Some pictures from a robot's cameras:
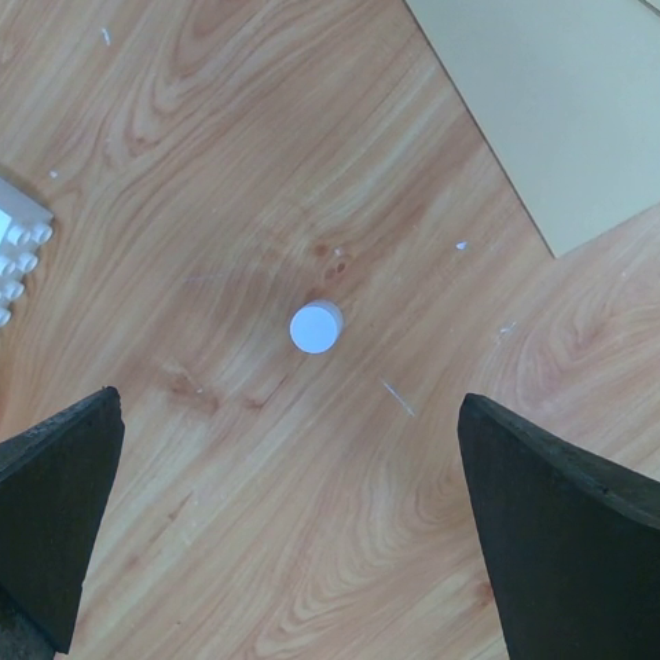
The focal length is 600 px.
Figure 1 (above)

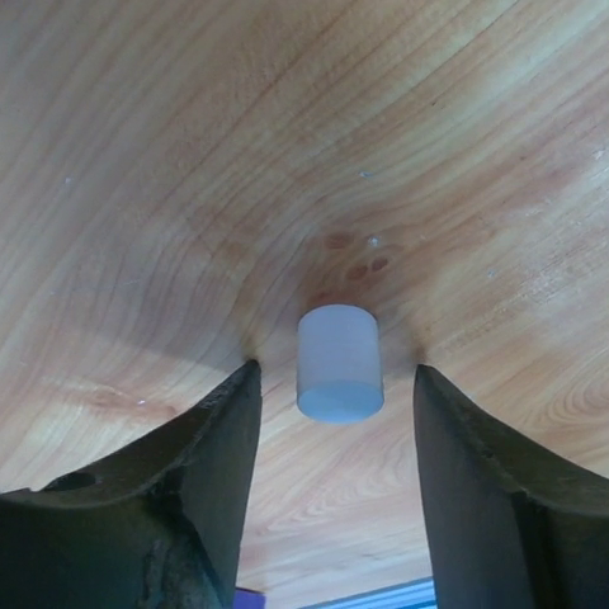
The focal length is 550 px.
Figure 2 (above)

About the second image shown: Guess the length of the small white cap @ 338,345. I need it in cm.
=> approximately 2.7 centimetres
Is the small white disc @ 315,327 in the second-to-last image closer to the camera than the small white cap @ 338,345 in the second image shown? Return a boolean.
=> false
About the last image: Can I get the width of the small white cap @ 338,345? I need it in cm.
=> approximately 1.9 centimetres
